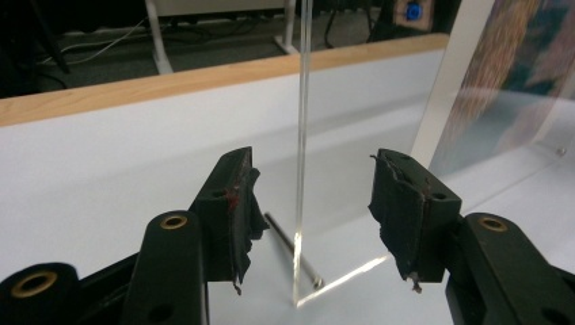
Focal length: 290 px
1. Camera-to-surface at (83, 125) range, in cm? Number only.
27.8
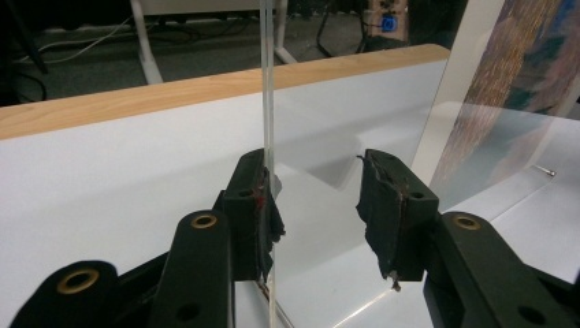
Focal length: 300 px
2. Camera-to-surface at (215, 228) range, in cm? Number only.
6.9
